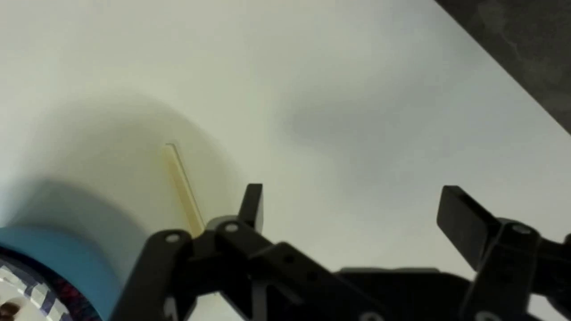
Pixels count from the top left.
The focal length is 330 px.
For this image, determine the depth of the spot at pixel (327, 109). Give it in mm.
248 millimeters from the camera.
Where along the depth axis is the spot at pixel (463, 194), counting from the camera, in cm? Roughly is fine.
About 14 centimeters from the camera.
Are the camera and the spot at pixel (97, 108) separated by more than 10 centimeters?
Yep.
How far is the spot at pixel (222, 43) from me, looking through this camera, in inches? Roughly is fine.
It's 9 inches away.
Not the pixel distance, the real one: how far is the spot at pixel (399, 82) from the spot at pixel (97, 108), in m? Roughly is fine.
Approximately 0.23 meters.
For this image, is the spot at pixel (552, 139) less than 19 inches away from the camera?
Yep.
